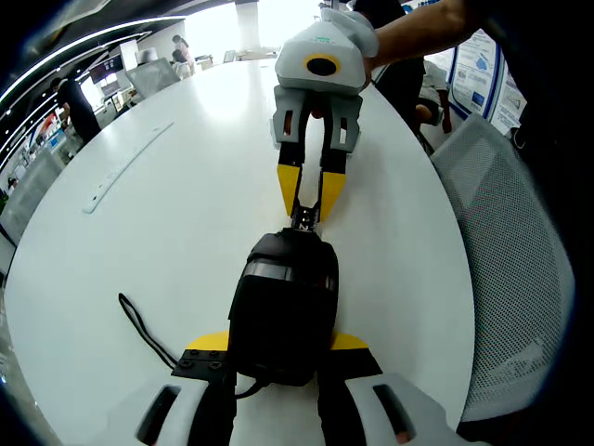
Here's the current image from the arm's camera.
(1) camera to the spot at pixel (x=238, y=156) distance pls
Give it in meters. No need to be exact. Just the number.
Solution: 0.27
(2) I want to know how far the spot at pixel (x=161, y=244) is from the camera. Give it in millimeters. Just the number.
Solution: 185
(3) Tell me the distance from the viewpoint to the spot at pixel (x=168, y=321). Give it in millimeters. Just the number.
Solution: 142
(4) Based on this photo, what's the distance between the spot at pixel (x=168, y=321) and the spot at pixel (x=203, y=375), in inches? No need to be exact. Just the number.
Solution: 4
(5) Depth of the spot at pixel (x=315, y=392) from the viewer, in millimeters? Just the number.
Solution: 115
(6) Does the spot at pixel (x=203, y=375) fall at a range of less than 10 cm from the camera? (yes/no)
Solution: yes
